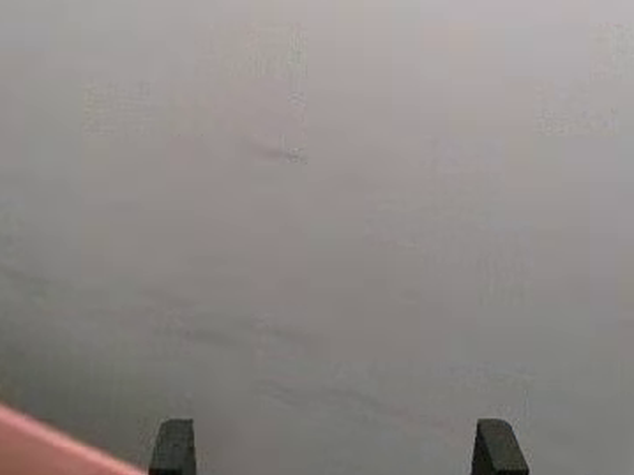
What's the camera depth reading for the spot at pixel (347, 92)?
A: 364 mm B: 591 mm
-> A
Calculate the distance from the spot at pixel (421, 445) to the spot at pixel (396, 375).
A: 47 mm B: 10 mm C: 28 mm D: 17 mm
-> A
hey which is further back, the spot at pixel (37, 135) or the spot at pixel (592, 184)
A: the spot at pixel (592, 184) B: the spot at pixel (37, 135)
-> B
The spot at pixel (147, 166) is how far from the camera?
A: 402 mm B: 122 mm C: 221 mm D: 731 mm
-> A
